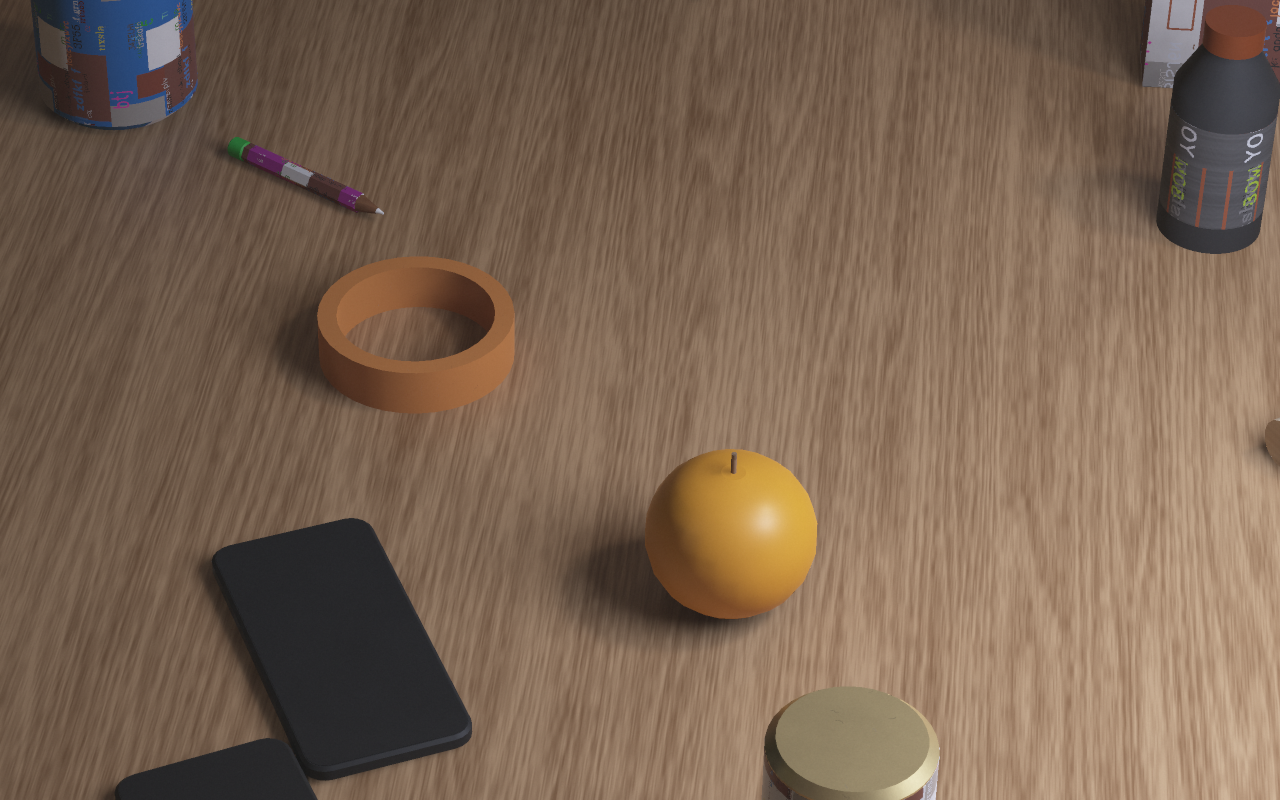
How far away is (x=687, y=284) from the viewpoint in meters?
1.791

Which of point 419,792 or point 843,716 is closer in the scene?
point 843,716

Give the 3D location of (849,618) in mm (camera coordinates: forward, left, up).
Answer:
(1595, -93, -97)

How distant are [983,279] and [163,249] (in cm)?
41.1

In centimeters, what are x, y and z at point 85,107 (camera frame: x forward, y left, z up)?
(187.8, 28.9, 15.2)

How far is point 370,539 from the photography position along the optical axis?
161.9cm

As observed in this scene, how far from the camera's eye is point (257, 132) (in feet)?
6.209

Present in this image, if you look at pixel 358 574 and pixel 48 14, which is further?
pixel 48 14

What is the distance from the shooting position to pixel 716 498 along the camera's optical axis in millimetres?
1553

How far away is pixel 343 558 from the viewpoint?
1609mm

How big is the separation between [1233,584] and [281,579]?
0.426 m

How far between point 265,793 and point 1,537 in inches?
8.58

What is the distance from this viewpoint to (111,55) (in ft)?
6.092

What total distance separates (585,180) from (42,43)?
29.2 cm

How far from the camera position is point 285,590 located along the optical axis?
1591 mm

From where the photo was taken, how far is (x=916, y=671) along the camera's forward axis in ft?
5.143

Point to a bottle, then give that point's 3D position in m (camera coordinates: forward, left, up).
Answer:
[1220,137], at (1.777, -0.286, 0.129)

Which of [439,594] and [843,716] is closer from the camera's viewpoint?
[843,716]
